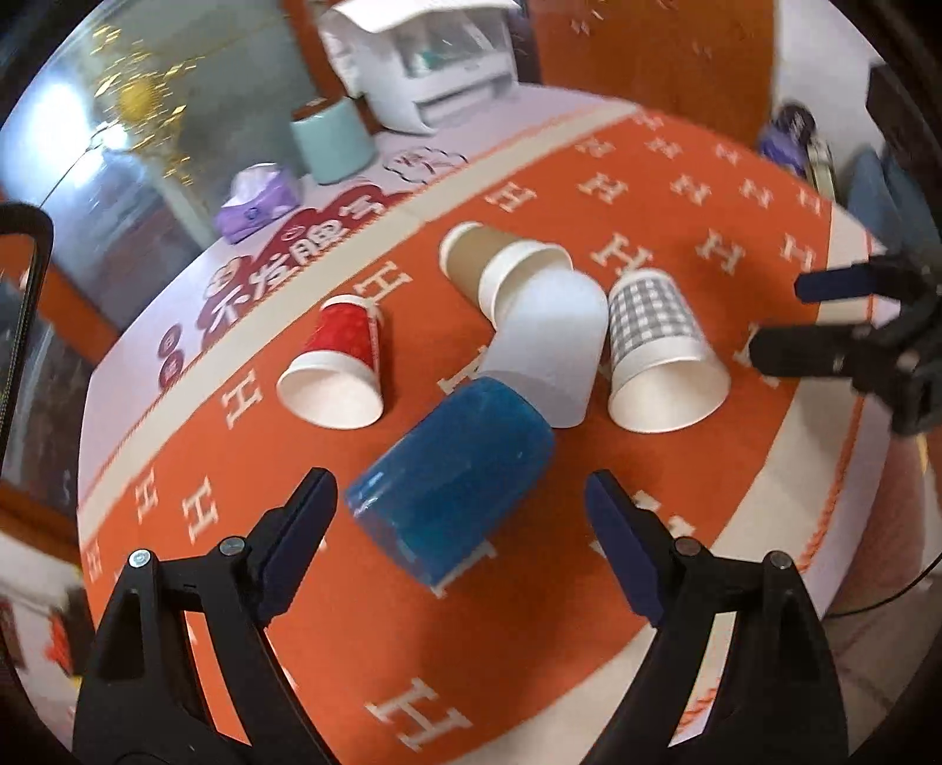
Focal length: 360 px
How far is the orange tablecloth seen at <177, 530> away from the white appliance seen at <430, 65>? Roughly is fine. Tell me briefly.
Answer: Best guess: 692 mm.
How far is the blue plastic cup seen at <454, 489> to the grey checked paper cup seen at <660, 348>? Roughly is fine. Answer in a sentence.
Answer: They're about 124 mm apart.
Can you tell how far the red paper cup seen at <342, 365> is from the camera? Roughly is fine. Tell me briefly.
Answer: 210 mm from the camera.
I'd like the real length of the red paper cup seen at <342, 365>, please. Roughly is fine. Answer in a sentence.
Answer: I'd guess 93 mm.
